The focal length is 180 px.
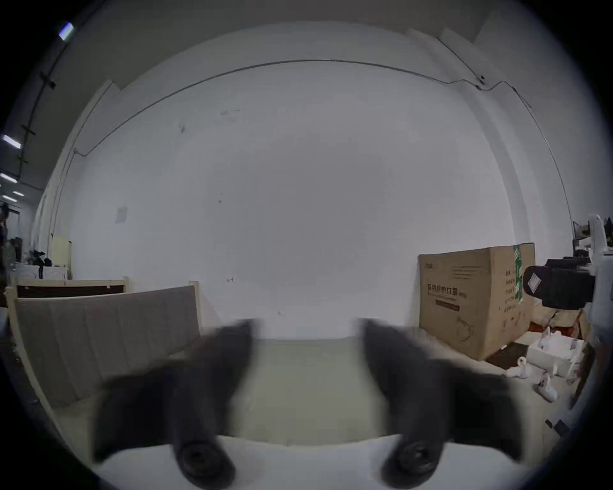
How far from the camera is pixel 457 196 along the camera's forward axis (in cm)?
108.3

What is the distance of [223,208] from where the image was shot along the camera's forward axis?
3.804 feet

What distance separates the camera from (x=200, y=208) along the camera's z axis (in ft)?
3.829

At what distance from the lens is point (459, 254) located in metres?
0.680

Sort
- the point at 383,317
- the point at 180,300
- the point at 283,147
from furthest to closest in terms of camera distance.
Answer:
the point at 283,147, the point at 383,317, the point at 180,300

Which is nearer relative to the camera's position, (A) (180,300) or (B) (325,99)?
(A) (180,300)

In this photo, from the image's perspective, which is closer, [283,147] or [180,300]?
[180,300]

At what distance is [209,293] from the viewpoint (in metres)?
1.103

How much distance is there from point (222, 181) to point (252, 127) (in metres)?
0.517

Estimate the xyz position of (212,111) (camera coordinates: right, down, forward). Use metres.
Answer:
(-0.906, -1.297, 1.280)

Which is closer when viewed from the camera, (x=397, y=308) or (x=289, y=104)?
(x=397, y=308)

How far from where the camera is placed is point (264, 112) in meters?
1.234

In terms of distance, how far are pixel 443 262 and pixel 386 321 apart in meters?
0.517

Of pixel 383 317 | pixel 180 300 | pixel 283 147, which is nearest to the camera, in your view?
pixel 180 300

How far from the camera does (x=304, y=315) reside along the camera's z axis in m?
1.069

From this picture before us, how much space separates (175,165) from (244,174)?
29.39 inches

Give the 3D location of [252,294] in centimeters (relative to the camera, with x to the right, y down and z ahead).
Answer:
(-34.4, 31.2, 109.5)

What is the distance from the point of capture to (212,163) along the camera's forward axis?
3.952ft

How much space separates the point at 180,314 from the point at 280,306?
62.6cm

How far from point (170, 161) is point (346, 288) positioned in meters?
1.824

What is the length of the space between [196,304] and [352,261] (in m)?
1.076

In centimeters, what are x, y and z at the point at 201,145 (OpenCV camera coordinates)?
(-89.6, -85.8, 123.2)

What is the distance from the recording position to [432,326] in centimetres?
86.4
